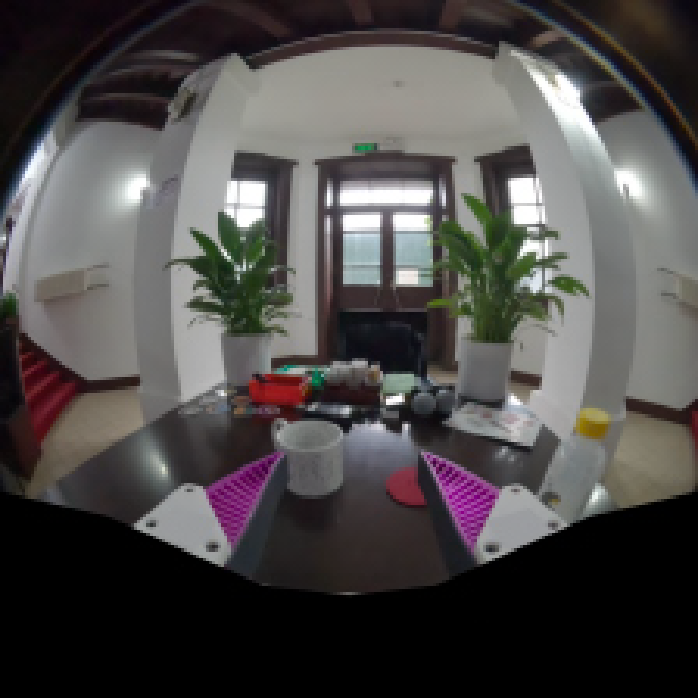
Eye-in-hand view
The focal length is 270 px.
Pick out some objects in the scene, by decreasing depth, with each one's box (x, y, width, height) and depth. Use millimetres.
1. black chair: [340, 321, 87, 59]; 1126 mm
2. white plant pot: [221, 333, 50, 53]; 746 mm
3. potted green plant: [165, 212, 131, 174]; 670 mm
4. white plant pot: [458, 337, 56, 65]; 643 mm
5. potted green plant: [427, 193, 162, 209]; 643 mm
6. red tray: [249, 374, 63, 31]; 640 mm
7. red round coaster: [386, 467, 41, 41]; 353 mm
8. white mug: [271, 418, 72, 81]; 319 mm

